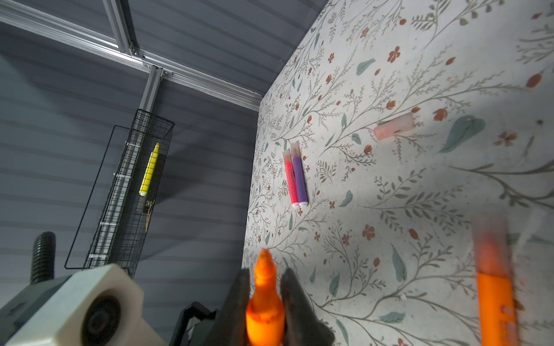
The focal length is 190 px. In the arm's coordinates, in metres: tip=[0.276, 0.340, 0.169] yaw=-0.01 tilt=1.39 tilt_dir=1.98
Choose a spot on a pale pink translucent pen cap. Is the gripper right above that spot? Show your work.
Pale pink translucent pen cap: pixel (399, 125)
Spot straight below the gripper: (453, 293)
Error right in the picture ≈ 0.032 m, after correcting for the viewing angle (in raw pixels, the point is left of the landing spot)
Error up in the picture ≈ 0.134 m
Picture right, in the arm's axes = (cos(yaw), sin(yaw)) = (cos(-0.01), sin(-0.01)) = (1.000, -0.010)
Picture up, in the arm's axes = (-sin(yaw), cos(yaw)) = (0.010, 1.000)
Move = error right · picture right + error up · picture up = 0.032 · (1.000, -0.010) + 0.134 · (0.010, 1.000) = (0.033, 0.134) m
New position = tip + move = (0.276, 0.340) + (0.033, 0.134) = (0.309, 0.474) m
Length of the move = √(0.033² + 0.134²) = 0.138 m
Lined up (within 0.02 m)? 0.138 ≥ 0.02, so no
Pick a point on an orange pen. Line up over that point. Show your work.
Orange pen: pixel (266, 309)
Spot straight below the gripper: (453, 293)
Error right in the picture ≈ 0.020 m, after correcting for the viewing angle (in raw pixels, the point is left of the landing spot)
Error up in the picture ≈ -0.013 m
Picture right, in the arm's axes = (cos(yaw), sin(yaw)) = (cos(-0.01), sin(-0.01)) = (1.000, -0.010)
Picture up, in the arm's axes = (-sin(yaw), cos(yaw)) = (0.010, 1.000)
Move = error right · picture right + error up · picture up = 0.020 · (1.000, -0.010) + (-0.013) · (0.010, 1.000) = (0.020, -0.013) m
New position = tip + move = (0.276, 0.340) + (0.020, -0.013) = (0.296, 0.327) m
Length of the move = √(0.020² + (-0.013)²) = 0.024 m
Lined up already (within 0.02 m)? 0.024 ≥ 0.02, so no
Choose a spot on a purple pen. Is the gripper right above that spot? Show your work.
Purple pen: pixel (295, 147)
Spot straight below the gripper: (453, 293)
Error right in the picture ≈ -0.150 m
Error up in the picture ≈ 0.261 m
Picture right, in the arm's axes = (cos(yaw), sin(yaw)) = (cos(-0.01), sin(-0.01)) = (1.000, -0.010)
Picture up, in the arm's axes = (-sin(yaw), cos(yaw)) = (0.010, 1.000)
Move = error right · picture right + error up · picture up = -0.150 · (1.000, -0.010) + 0.261 · (0.010, 1.000) = (-0.147, 0.263) m
New position = tip + move = (0.276, 0.340) + (-0.147, 0.263) = (0.129, 0.603) m
Length of the move = √((-0.147)² + 0.263²) = 0.301 m
Lined up (within 0.02 m)? 0.301 ≥ 0.02, so no
